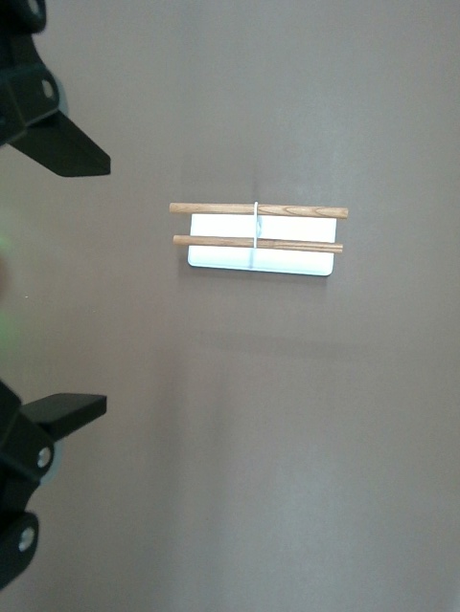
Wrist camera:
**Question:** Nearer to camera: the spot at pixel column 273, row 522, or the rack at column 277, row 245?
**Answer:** The rack at column 277, row 245.

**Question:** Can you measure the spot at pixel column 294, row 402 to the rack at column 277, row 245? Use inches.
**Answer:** 10.3 inches.

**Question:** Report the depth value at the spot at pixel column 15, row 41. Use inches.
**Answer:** 3.9 inches.

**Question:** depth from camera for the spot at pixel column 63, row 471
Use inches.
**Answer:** 26.1 inches.

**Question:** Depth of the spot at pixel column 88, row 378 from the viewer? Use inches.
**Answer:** 26.0 inches.

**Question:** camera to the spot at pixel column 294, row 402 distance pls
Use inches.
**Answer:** 24.0 inches.

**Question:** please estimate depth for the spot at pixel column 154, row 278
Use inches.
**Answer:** 25.6 inches.

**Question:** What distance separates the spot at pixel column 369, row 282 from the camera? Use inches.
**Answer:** 23.5 inches.

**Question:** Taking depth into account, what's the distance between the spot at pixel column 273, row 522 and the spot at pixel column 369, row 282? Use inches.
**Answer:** 16.7 inches.

